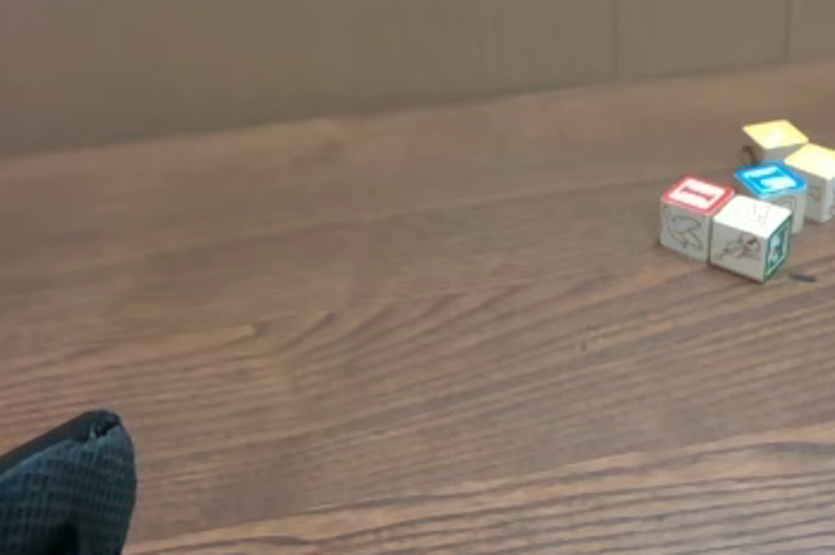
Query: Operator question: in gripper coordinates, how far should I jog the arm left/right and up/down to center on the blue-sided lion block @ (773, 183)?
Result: right 0.132 metres; down 0.114 metres
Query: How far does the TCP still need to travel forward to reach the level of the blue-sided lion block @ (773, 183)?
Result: 0.307 metres
